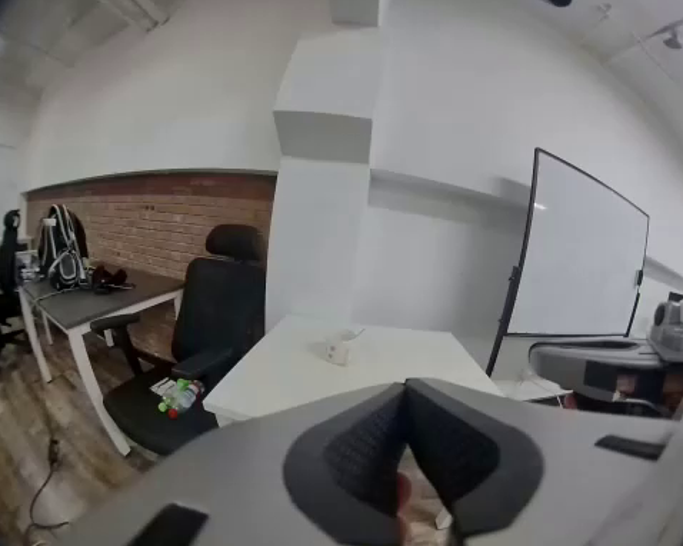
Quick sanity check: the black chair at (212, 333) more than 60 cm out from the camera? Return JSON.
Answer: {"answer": true}
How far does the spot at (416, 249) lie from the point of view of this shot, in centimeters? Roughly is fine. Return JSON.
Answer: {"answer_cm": 104}
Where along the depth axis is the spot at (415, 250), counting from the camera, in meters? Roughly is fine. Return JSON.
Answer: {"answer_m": 1.04}
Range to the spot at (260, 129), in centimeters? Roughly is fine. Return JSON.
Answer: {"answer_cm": 94}
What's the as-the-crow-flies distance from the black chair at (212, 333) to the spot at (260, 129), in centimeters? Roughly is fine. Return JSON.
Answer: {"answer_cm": 98}
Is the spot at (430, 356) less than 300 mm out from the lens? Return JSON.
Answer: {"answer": false}
